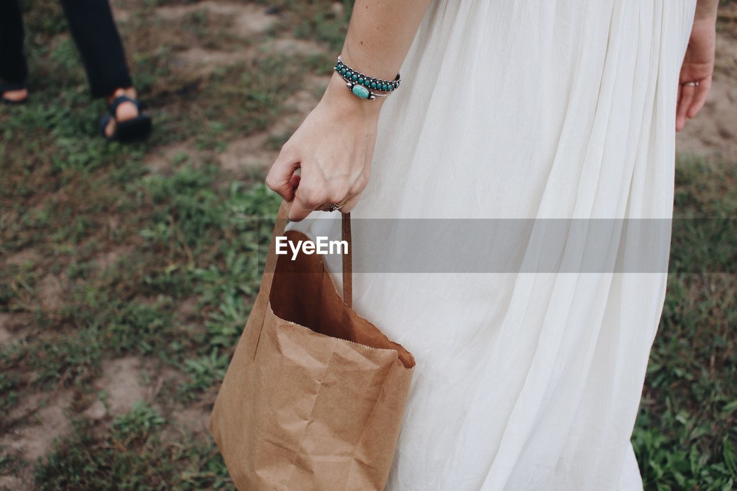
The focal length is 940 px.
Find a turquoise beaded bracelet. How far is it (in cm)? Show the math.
Pixel: (365, 83)
Edge pixels: (335, 71), (392, 91)
Span in the image = sqrt((392 - 335)^2 + (91 - 71)^2) = 60 px
Physical span: about 6.0 cm
Distance from the camera = focal length * physical span / span in the image = 940 * 6.0 / 60 = 94.0 cm
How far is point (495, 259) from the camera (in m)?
1.005
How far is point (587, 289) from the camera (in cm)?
99.7
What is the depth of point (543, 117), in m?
0.950
